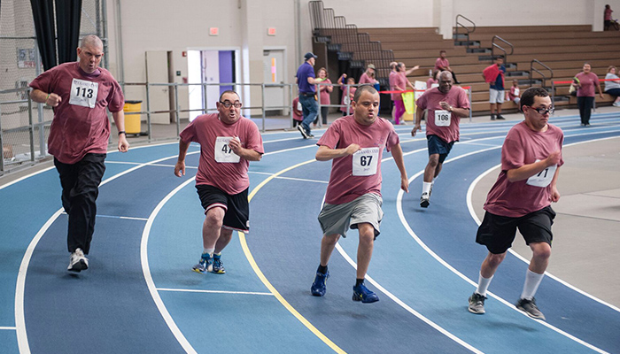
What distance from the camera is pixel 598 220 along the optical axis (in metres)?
9.25

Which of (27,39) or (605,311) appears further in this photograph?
(27,39)

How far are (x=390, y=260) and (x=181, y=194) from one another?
4.47 metres

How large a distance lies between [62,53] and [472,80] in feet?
62.1

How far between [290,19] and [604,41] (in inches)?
665

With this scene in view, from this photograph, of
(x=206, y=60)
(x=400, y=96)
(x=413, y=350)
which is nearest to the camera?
(x=413, y=350)

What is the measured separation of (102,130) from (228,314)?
249 centimetres

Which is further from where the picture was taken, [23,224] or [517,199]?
[23,224]

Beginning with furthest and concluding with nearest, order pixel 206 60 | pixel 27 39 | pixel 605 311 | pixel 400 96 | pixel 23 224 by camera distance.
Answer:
pixel 206 60 > pixel 400 96 > pixel 27 39 > pixel 23 224 > pixel 605 311

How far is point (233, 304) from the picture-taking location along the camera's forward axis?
19.7 feet

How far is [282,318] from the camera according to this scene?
18.7 feet

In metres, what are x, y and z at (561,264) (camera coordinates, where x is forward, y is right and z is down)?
(7.47, 2.78, 0.96)

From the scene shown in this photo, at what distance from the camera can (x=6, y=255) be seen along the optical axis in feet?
23.4

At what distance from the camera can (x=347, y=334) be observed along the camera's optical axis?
534 cm

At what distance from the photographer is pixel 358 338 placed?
17.3 feet

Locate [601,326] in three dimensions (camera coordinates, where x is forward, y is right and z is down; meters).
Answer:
(5.70, 2.46, 1.26)

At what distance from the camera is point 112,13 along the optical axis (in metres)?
23.8

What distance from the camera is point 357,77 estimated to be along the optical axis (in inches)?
1121

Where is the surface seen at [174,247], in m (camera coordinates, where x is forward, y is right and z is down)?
(7.83, -1.58, 0.82)

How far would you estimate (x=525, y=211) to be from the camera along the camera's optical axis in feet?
18.4

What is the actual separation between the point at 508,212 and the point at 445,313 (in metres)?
1.06

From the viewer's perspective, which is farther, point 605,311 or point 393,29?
point 393,29

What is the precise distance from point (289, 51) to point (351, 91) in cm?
553
